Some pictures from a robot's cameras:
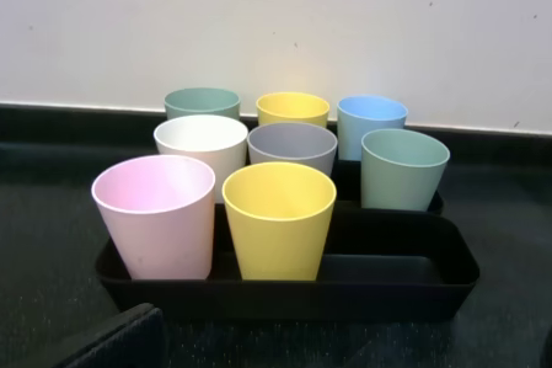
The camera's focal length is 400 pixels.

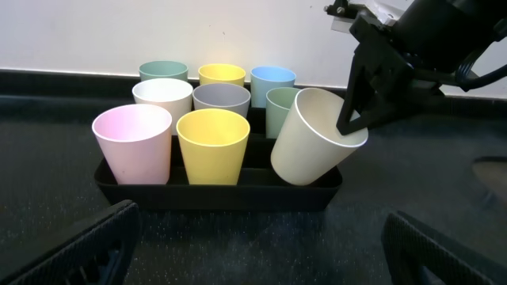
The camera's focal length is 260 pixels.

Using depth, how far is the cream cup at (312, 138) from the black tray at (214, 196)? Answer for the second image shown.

Roughly 12.5 cm.

